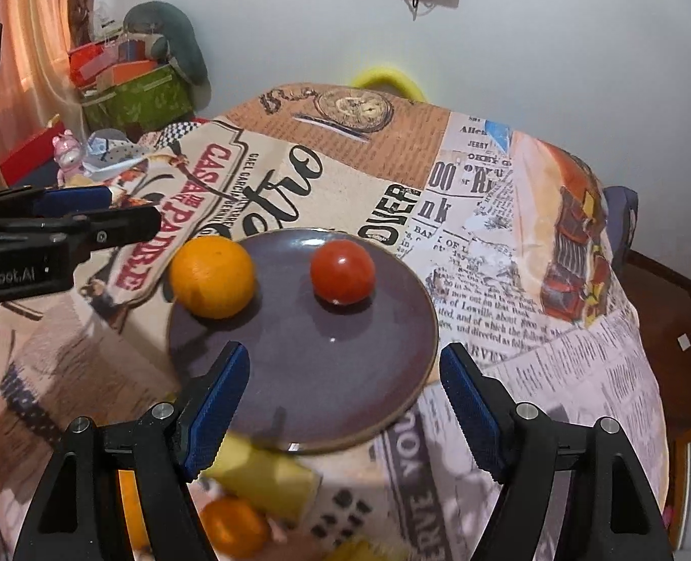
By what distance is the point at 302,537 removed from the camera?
0.134m

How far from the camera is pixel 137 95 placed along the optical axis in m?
0.966

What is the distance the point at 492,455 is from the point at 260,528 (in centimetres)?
13.2

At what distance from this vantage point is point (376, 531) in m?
0.139

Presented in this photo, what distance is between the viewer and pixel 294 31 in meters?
0.964

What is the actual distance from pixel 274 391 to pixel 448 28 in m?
1.225

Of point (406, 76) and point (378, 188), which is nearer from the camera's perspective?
point (378, 188)

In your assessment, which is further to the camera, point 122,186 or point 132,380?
point 122,186

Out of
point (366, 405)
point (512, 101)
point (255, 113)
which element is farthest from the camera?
point (512, 101)

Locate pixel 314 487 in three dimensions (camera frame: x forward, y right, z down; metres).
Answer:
(0.136, -0.016, 0.108)

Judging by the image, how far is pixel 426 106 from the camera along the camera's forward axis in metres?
0.480

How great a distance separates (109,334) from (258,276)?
0.145 m

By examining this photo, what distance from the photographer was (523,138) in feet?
1.317

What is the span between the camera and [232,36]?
1017mm

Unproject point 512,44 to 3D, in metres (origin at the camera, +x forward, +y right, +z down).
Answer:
(0.763, 0.603, -0.838)

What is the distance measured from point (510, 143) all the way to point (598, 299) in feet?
0.888

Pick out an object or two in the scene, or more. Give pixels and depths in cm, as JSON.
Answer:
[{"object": "red tomato", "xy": [343, 271], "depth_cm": 21.5}, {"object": "dark purple plate", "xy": [312, 370], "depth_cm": 20.1}, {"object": "orange", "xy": [213, 276], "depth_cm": 19.6}]

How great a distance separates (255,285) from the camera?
24.6cm
